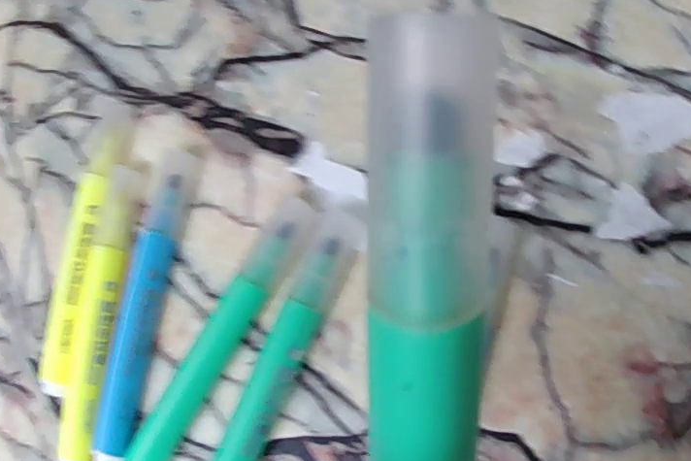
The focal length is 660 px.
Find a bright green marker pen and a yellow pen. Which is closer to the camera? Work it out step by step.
Bright green marker pen: pixel (431, 65), depth: about 7.1 cm
Yellow pen: pixel (112, 138), depth: about 27.5 cm
Compare the depths: 7.1 < 27.5
Closer: bright green marker pen
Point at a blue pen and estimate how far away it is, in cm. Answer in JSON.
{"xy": [155, 247], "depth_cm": 23.8}
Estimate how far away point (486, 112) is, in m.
0.073
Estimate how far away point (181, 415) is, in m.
0.214
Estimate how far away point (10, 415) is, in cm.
23.9
